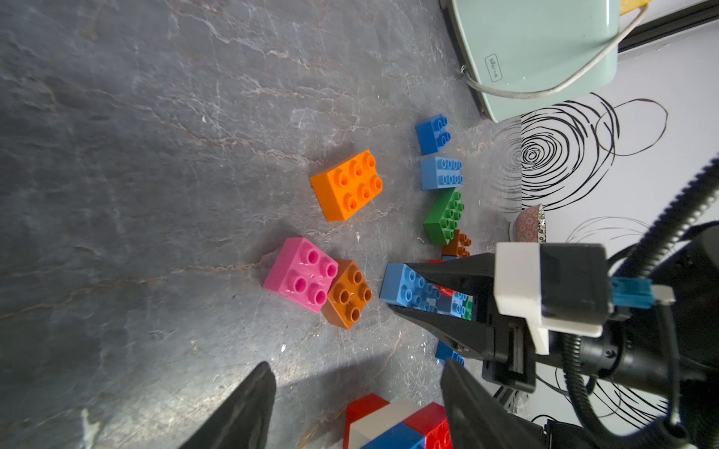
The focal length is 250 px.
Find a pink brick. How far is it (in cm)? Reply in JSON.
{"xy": [303, 272], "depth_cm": 14.2}
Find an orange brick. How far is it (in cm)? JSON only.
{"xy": [345, 186], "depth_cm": 16.2}
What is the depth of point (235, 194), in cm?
13.4
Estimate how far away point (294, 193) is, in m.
0.161
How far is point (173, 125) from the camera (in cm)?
11.5
